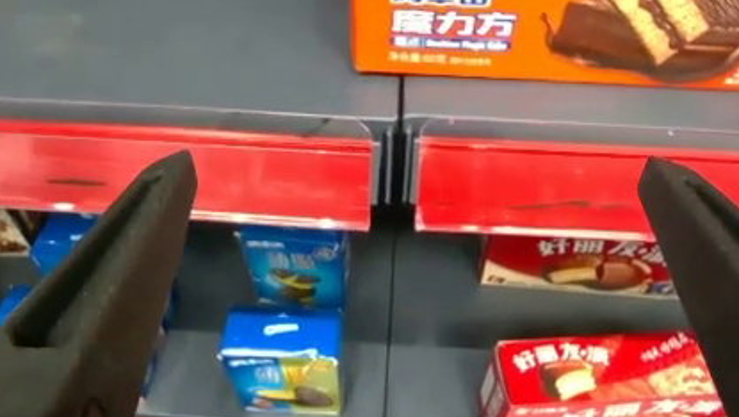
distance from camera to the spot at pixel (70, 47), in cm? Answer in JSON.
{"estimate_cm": 26.8}
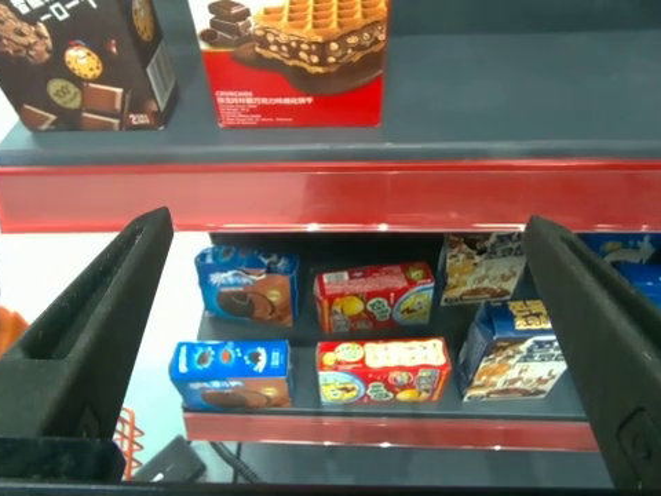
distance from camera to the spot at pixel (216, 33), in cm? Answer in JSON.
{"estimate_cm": 22.4}
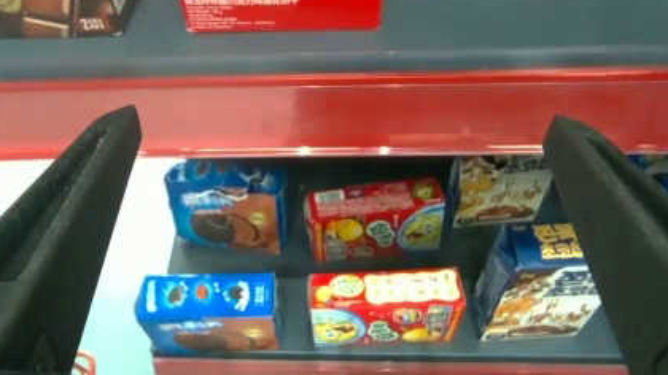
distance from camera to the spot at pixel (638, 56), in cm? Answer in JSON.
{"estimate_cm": 23.9}
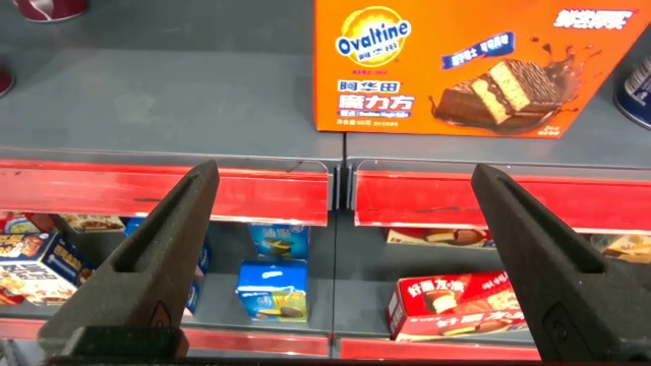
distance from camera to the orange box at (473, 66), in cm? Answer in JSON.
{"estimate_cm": 19.6}
